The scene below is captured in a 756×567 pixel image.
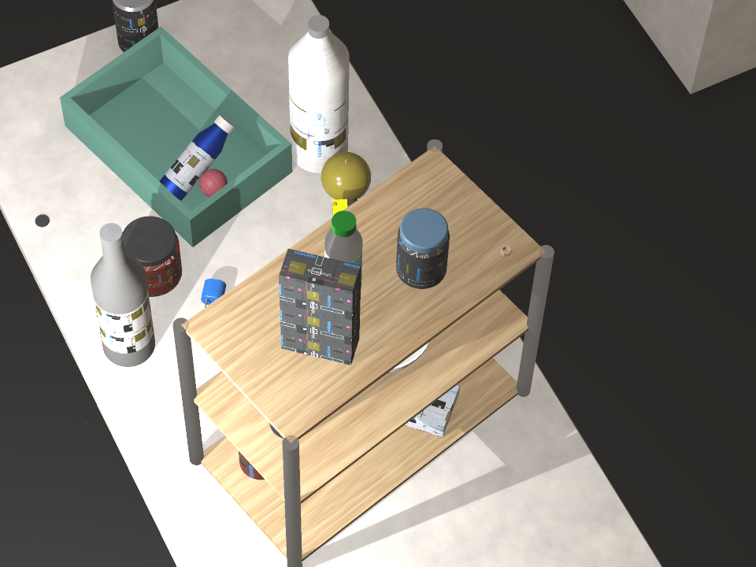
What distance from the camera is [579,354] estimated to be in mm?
3779

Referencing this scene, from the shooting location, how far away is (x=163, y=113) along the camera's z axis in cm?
328.2

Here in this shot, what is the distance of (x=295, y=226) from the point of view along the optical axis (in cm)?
318.4

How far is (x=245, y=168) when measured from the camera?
3.233 m

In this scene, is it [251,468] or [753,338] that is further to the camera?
[753,338]

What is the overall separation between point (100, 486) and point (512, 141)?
1.029 metres

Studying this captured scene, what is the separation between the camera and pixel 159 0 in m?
4.172

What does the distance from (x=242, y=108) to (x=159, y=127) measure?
149 millimetres

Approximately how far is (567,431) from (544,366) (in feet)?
2.470

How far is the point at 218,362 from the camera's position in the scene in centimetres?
263.2

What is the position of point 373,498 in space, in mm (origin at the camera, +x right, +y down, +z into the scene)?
(-6, 298, 2947)

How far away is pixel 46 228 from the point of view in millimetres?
3173

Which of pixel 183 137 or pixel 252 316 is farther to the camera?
pixel 183 137

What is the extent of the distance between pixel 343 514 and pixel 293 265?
0.553m

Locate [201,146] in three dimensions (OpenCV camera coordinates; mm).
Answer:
(-261, -203, 3152)

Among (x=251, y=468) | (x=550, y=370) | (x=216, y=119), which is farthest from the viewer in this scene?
(x=550, y=370)

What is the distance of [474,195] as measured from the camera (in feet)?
9.081
